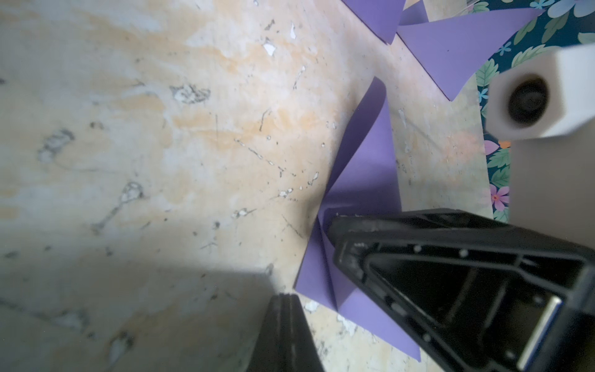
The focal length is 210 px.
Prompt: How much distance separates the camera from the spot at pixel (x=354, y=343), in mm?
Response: 131

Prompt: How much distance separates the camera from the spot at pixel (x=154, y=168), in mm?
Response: 76

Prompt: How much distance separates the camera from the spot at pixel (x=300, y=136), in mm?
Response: 121

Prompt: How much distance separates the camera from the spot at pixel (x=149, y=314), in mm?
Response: 70

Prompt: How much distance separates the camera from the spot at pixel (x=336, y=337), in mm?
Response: 122

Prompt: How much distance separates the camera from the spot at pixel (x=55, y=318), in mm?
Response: 57

